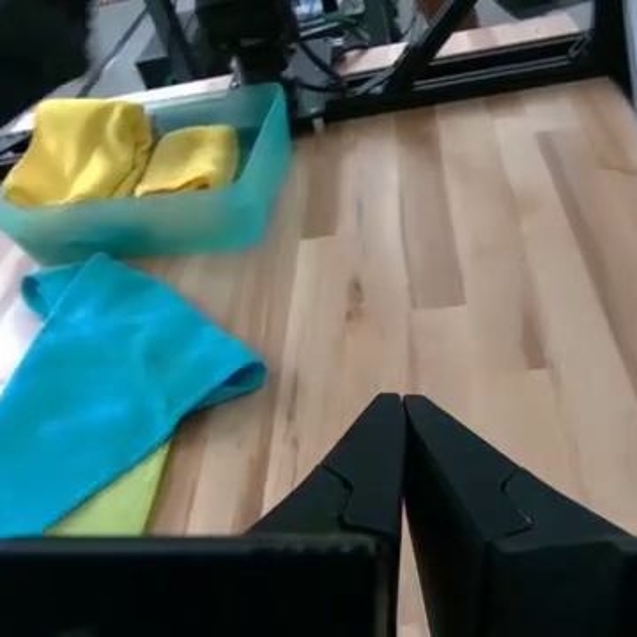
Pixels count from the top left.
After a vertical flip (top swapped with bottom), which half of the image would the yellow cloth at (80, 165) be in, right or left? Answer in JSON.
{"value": "left"}
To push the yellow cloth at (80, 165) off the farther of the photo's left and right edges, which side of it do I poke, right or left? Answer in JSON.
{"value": "left"}
